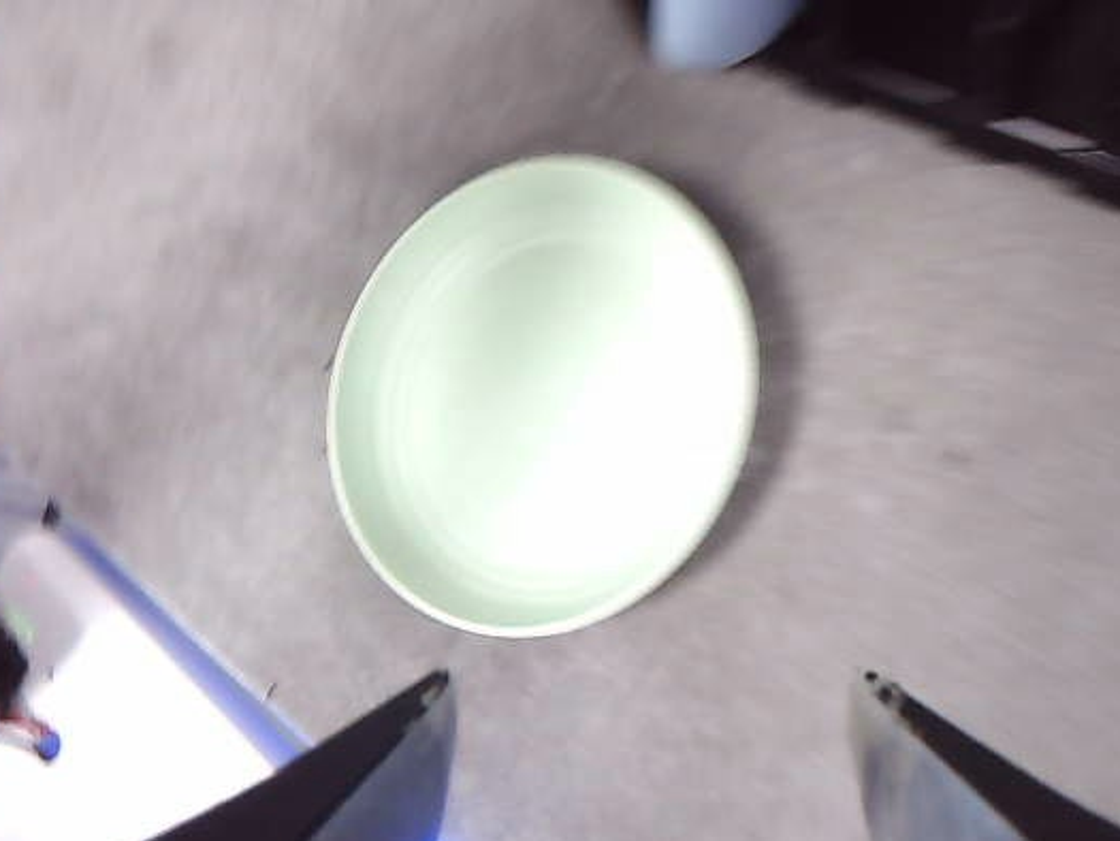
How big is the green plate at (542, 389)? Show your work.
Physical size ≈ 19.9 cm
Edge pixels: (542, 156), (542, 635)
Size in pixels = 635 − 156 = 479 px
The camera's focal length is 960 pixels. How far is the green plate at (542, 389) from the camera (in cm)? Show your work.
Distance = focal length × physical size / size in pixels = 960 × 19.9 / 479 = 39.9 cm
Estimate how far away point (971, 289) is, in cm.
35.2
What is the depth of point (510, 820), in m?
0.398
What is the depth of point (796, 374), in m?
0.375
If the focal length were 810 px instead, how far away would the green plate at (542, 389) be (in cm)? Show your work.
Distance = focal length × physical size / size in pixels = 810 × 19.9 / 479 = 33.7 cm
